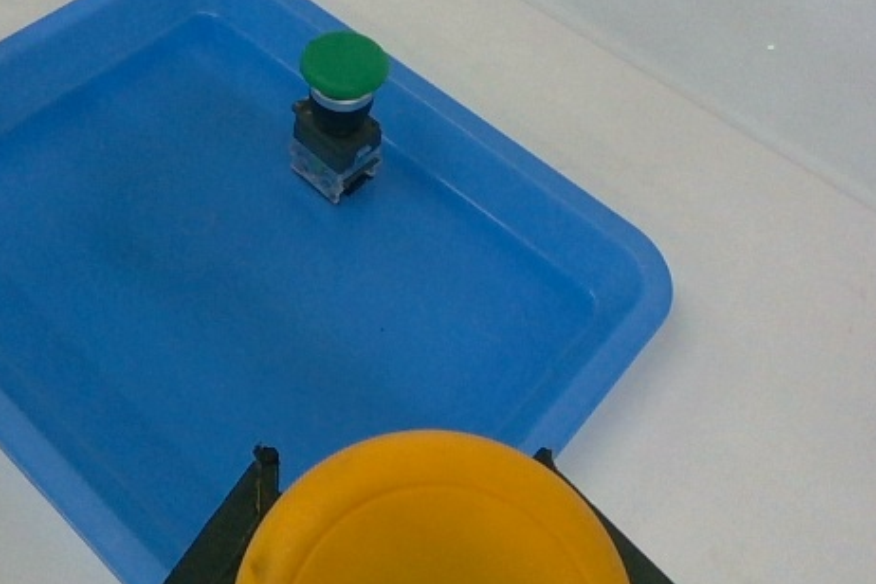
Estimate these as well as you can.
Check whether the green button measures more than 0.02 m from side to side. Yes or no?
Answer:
Yes.
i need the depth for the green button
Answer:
0.320 m.
